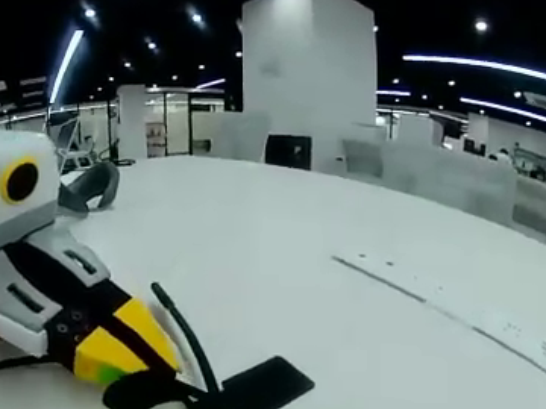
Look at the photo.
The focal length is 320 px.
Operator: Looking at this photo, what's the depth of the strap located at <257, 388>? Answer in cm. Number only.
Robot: 15.7
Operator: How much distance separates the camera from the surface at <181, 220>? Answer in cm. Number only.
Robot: 49.3
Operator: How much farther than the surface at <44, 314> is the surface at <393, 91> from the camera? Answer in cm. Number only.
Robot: 623.0
